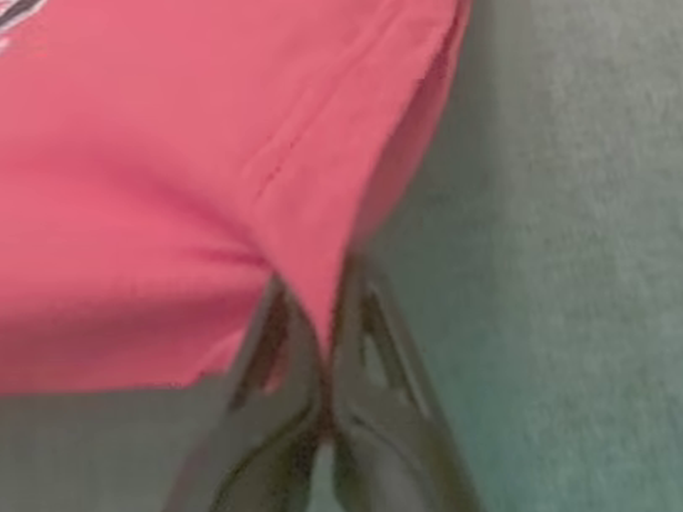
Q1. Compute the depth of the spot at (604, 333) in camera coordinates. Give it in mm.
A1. Around 168 mm.

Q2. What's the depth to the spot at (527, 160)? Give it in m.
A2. 0.193 m or so.

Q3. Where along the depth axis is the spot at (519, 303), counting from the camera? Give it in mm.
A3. Maybe 176 mm.

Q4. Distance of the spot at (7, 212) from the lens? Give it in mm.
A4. Its depth is about 178 mm.

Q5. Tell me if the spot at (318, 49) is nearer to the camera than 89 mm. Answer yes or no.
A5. No.

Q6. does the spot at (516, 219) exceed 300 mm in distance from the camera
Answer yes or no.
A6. No.

